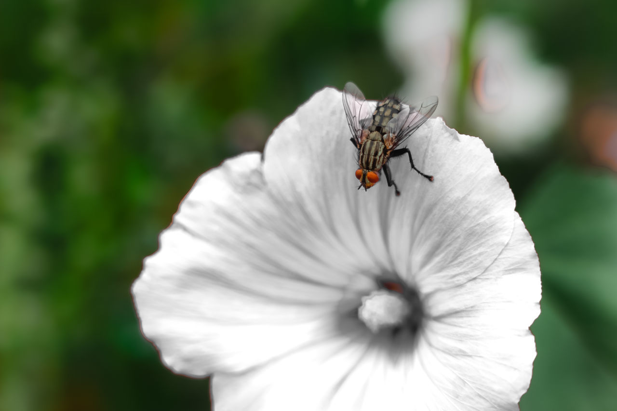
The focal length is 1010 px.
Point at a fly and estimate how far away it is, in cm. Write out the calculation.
Pixel: (382, 133)
Endpoints: (371, 186), (386, 98)
Size in the image = sqrt((386 - 371)^2 + (186 - 98)^2) = 89 px
Actual size: about 1.2 cm
Depth = focal length * actual size / size in the image = 1010 * 1.2 / 89 = 13.6 cm
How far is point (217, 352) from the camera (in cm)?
14.3
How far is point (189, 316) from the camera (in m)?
0.142
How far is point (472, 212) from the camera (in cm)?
12.5
